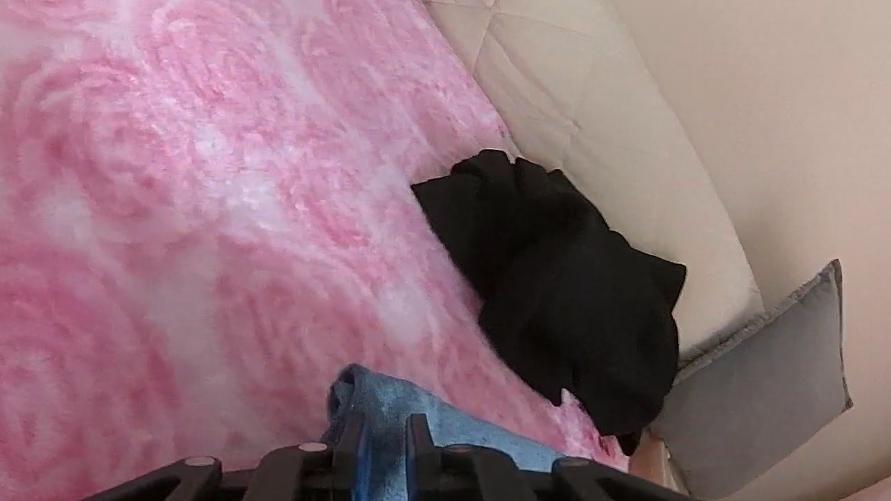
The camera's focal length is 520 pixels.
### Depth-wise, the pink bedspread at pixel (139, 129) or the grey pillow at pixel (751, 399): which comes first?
the pink bedspread

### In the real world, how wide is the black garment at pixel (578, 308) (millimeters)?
135 mm

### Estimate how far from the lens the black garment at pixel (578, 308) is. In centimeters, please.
40.5 cm

